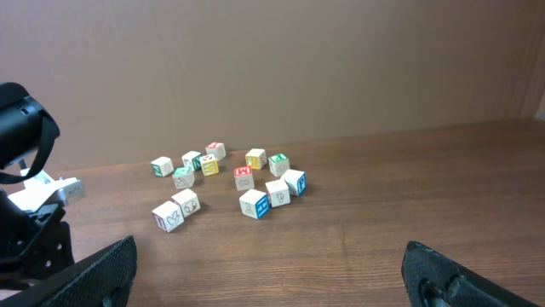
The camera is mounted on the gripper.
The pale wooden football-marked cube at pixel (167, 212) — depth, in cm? 40.6 cm
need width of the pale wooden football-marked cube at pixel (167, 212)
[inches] 1.5 in
